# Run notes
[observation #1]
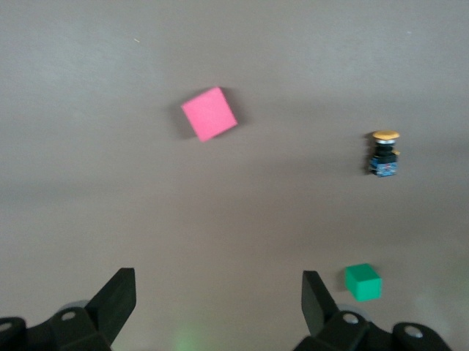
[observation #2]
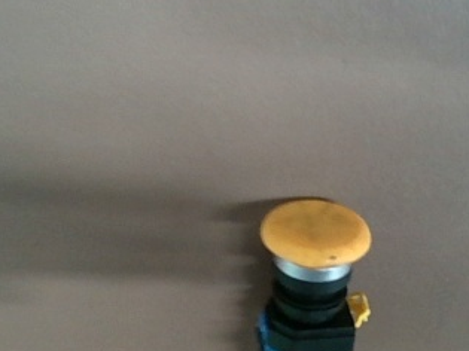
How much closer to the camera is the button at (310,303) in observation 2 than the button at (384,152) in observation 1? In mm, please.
288 millimetres.
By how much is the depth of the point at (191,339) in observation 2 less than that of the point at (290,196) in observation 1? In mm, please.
287 millimetres.
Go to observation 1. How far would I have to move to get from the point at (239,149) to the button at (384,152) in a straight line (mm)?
Approx. 254 millimetres.
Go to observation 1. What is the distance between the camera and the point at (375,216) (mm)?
Approx. 564 millimetres.
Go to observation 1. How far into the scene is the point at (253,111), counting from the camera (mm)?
Approx. 472 millimetres.
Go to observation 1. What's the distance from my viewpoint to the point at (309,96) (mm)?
Approx. 474 millimetres.
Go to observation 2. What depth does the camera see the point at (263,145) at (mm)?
Approx. 209 millimetres.
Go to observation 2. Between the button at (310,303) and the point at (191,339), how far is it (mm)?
Approx. 64 millimetres.
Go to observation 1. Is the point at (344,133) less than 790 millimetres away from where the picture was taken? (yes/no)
Yes.
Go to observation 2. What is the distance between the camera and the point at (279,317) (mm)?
Approx. 213 millimetres.
